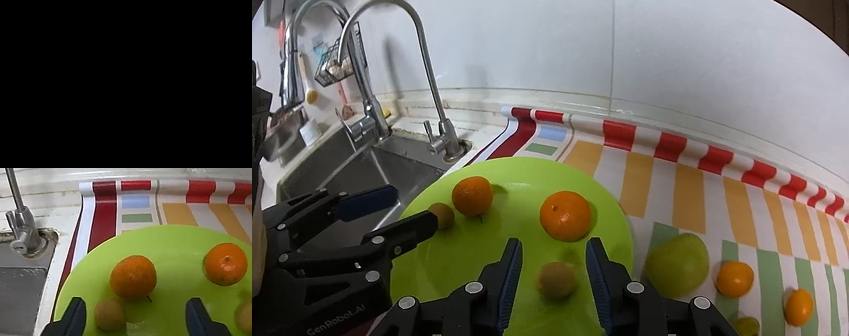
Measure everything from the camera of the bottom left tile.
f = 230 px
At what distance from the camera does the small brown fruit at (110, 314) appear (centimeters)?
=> ~17.0cm
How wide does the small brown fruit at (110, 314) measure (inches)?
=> ~1.0in
